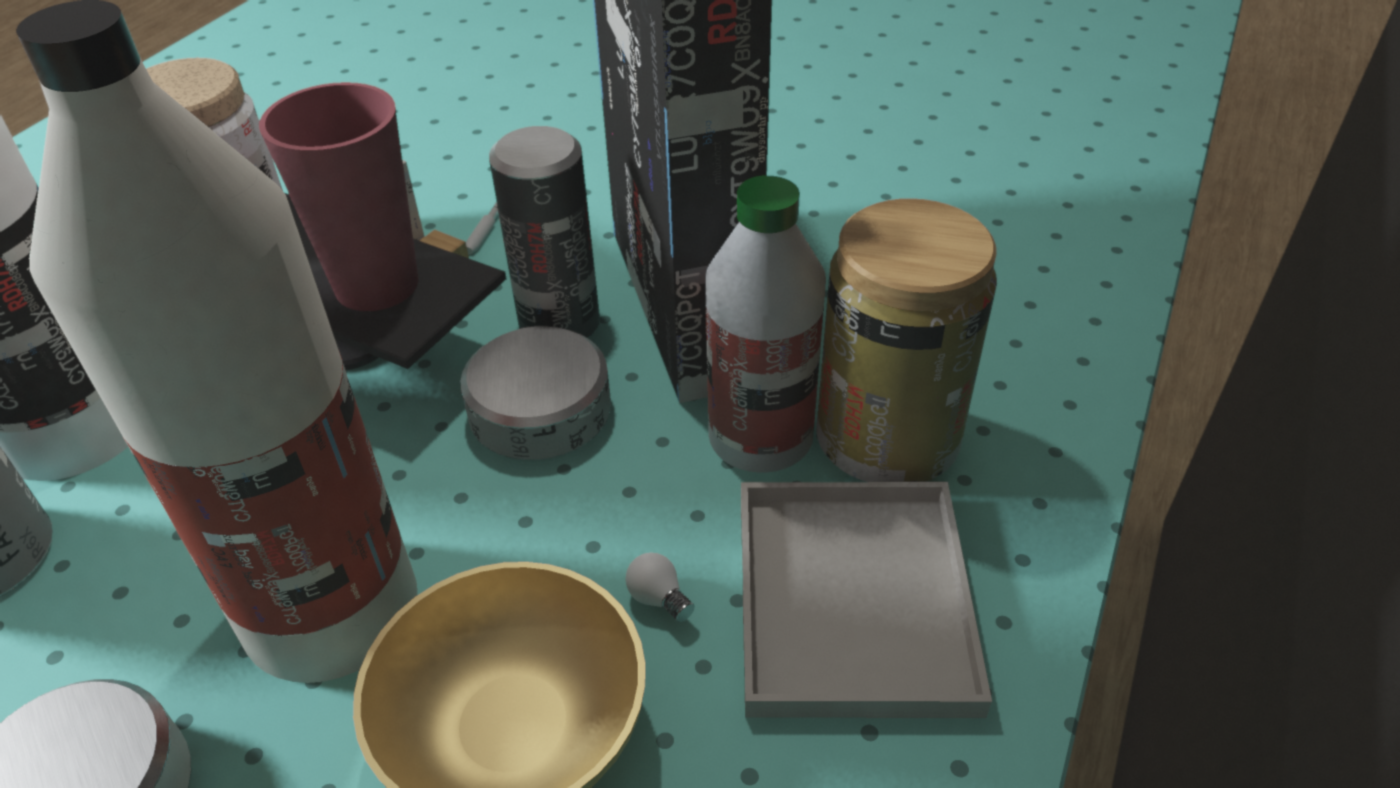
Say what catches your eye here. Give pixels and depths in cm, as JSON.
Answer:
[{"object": "can", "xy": [546, 228], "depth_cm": 61.5}, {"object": "cup", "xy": [348, 187], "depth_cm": 55.1}]

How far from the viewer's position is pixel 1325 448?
2.855ft

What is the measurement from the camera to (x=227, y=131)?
606 mm

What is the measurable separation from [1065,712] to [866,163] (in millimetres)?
472

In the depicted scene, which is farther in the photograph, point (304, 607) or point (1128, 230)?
point (1128, 230)

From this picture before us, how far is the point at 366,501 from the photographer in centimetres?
47.4

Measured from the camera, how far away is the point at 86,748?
1.491 ft

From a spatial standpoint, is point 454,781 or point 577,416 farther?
point 577,416

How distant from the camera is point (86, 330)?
0.363 metres

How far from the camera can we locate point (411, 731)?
483 millimetres

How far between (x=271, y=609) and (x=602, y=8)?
37.7cm

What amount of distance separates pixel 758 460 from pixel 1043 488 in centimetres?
15.9

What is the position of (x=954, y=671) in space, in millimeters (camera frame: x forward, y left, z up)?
(510, -121, -132)

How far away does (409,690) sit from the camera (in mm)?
494

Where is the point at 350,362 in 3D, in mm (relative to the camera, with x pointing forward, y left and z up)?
(669, 218, 20)

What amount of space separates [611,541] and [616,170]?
0.257 m

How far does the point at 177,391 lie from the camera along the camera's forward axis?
38.0 cm
